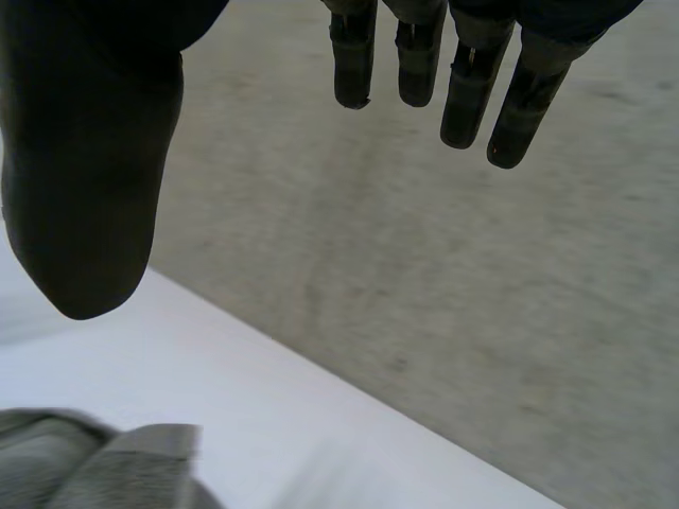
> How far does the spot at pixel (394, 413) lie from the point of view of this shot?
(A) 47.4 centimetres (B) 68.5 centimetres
B
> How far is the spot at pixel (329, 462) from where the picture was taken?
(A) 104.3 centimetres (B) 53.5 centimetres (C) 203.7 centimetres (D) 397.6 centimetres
B
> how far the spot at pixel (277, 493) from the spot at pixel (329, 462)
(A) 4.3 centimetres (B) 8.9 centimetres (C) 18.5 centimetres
B
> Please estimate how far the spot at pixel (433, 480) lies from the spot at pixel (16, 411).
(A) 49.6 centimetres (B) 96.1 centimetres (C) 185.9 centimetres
A
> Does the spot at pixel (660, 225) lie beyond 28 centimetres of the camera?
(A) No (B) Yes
B
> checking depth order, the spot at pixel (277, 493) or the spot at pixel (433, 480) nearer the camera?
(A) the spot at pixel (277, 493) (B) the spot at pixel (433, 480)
A
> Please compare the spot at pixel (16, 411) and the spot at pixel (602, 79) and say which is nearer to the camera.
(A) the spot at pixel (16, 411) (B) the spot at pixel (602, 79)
A
